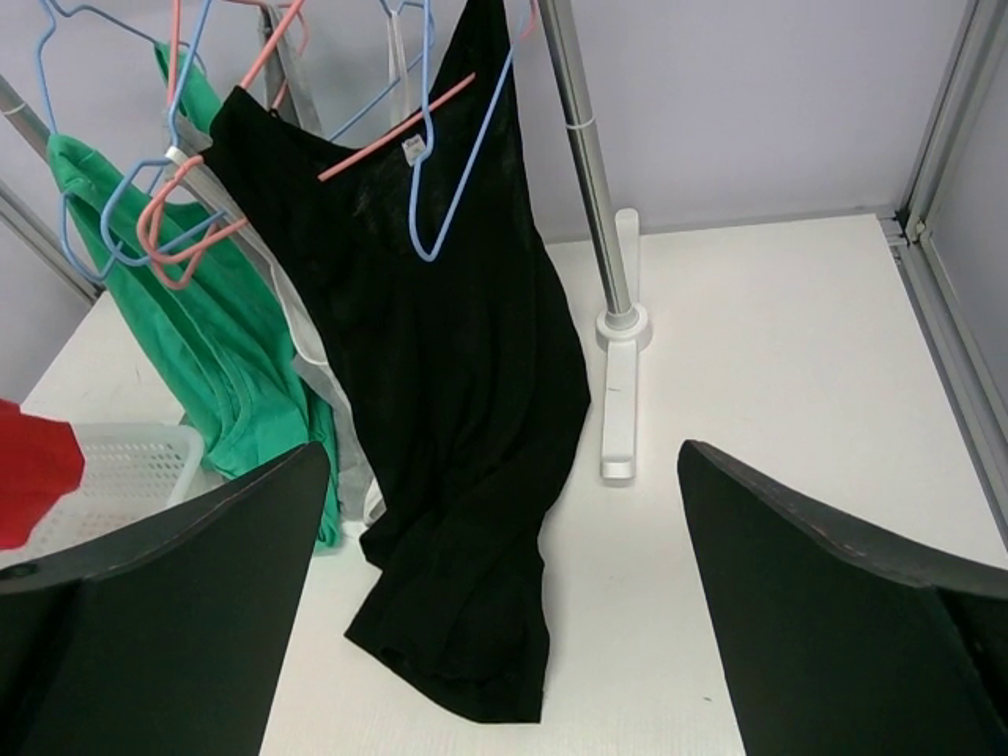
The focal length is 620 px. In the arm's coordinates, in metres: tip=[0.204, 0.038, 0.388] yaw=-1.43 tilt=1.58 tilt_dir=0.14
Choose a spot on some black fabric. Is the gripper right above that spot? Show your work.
Black fabric: at (457, 358)
Going straight down, the gripper lands at: (624, 745)
Error right in the picture ≈ -0.101 m
Error up in the picture ≈ 0.283 m
Picture right, in the arm's axes = (cos(yaw), sin(yaw)) = (cos(-1.43), sin(-1.43)) = (0.140, -0.990)
Picture up, in the arm's axes = (-sin(yaw), cos(yaw)) = (0.990, 0.140)
Move = error right · picture right + error up · picture up = -0.101 · (0.140, -0.990) + 0.283 · (0.990, 0.140) = (0.266, 0.140) m
Target = tip + move = (0.204, 0.038) + (0.266, 0.140) = (0.470, 0.178) m
Length of the move = √(0.266² + 0.140²) = 0.301 m
Lined up (within 0.02 m)? 0.301 ≥ 0.02, so no
